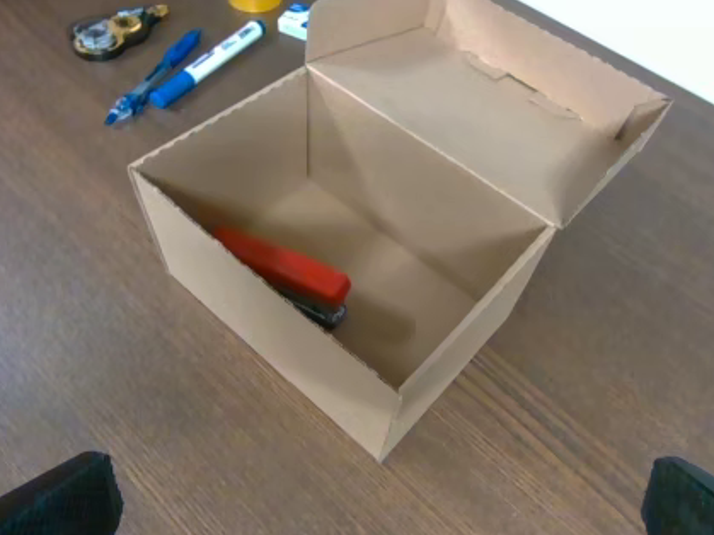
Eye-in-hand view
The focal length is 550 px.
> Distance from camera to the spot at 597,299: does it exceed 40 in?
No.
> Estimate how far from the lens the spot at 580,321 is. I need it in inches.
15.0
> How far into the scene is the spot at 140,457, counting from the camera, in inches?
12.3
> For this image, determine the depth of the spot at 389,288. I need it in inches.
15.2
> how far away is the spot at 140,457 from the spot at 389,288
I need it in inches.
7.3
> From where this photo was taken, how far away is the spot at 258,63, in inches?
20.5
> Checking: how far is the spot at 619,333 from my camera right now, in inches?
14.8
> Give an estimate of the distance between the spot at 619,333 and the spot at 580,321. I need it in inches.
1.1
